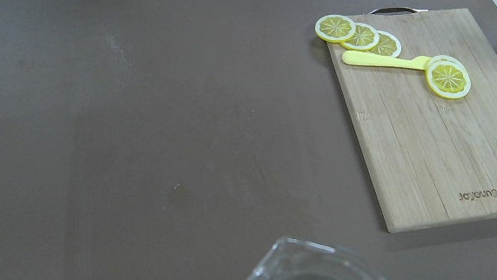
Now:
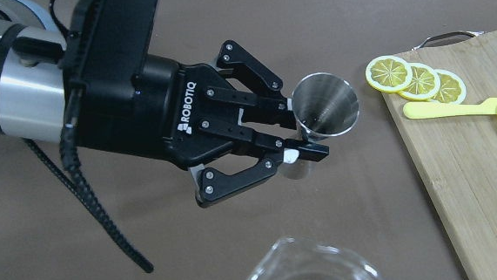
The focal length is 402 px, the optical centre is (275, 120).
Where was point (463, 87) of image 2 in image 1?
[399, 46]
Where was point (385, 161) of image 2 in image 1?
[319, 98]
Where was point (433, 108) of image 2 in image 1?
[369, 58]
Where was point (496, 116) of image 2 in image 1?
[424, 71]
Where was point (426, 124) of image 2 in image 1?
[360, 70]
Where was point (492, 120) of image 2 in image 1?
[420, 75]
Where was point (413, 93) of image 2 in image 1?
[353, 45]
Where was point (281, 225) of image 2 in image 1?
[215, 134]
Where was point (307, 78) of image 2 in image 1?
moved
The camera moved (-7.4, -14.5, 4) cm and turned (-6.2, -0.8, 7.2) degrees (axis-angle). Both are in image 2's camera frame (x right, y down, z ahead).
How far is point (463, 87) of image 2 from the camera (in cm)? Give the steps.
Match in image 1: (399, 46)
Lens distortion: small
Without the rotation = (399, 46) rotated by (6.2, 0.8, -7.2) degrees = (395, -16)
Parallax in y = -16 − 87 = -103 px
Pixels from centre = -16 − 120 = -136 px
Depth = (focal length × move down − pixels from centre × move ahead) / parallax = (402 × (-14.5) − (-136) × 4) / (-103) = (-5829 − (-544)) / (-103) = -5285 / (-103) = 51.3 cm
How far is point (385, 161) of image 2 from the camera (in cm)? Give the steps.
Match in image 1: (319, 98)
Lens distortion: small
Without the rotation = (319, 98) rotated by (6.2, 0.8, -7.2) degrees = (319, 48)
Parallax in y = 48 − 161 = -113 px
Pixels from centre = 48 − 120 = -72 px
Depth = (focal length × move down − pixels from centre × move ahead) / parallax = (402 × (-14.5) − (-72) × 4) / (-113) = (-5829 − (-288)) / (-113) = -5541 / (-113) = 49.0 cm
